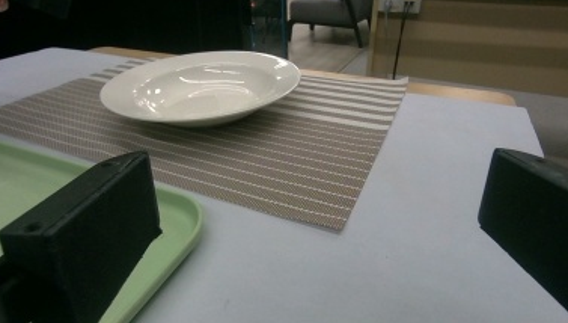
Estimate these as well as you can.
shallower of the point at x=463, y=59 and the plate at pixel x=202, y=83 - the plate at pixel x=202, y=83
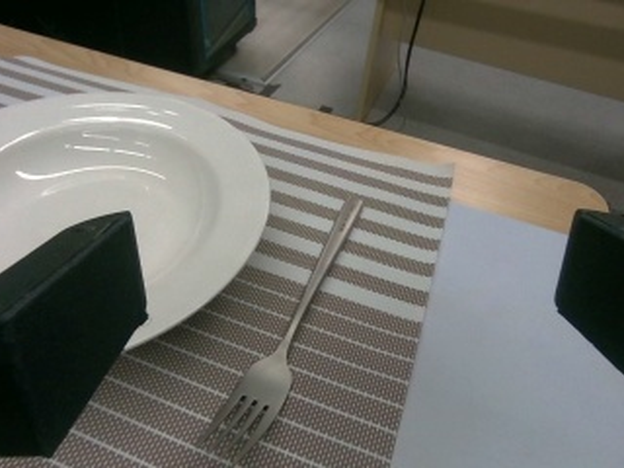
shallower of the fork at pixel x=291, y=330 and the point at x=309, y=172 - the fork at pixel x=291, y=330
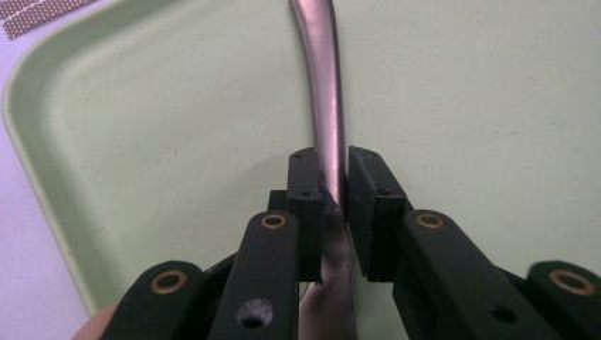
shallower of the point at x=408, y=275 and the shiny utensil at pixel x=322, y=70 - the point at x=408, y=275
